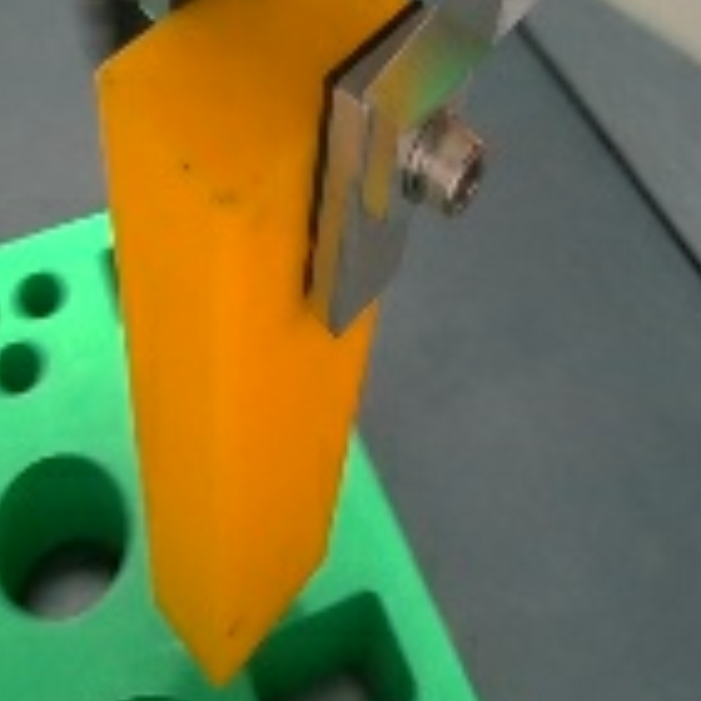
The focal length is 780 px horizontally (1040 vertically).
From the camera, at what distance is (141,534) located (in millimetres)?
276

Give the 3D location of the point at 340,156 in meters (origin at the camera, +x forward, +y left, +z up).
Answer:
(0.119, 0.002, 0.022)

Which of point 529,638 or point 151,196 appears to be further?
point 529,638

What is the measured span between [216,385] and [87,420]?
17.8 cm

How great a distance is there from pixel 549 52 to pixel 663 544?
27.7cm

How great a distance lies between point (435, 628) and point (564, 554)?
105 mm

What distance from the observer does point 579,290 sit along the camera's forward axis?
44.8 cm

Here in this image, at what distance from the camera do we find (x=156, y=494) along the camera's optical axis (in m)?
0.184

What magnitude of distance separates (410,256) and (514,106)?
13.4cm

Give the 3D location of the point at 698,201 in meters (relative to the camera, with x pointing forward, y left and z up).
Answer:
(0.472, -0.193, 0.063)

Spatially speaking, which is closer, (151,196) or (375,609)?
(151,196)

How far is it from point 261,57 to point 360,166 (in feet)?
0.081

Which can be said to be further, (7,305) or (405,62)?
(7,305)

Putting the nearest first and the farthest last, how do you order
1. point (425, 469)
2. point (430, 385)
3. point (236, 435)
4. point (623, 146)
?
point (236, 435) → point (425, 469) → point (430, 385) → point (623, 146)

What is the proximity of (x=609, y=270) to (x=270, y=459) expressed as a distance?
0.335 m

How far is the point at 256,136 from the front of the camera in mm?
119

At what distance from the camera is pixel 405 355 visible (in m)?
0.406

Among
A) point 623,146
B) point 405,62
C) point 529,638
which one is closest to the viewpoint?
point 405,62

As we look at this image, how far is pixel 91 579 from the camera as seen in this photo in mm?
315

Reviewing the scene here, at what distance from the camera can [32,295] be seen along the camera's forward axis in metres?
0.335

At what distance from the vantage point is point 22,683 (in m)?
0.243

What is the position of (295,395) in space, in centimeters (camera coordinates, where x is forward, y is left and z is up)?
(16.2, 1.2, -0.7)

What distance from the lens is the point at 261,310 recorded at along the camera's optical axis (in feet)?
0.437
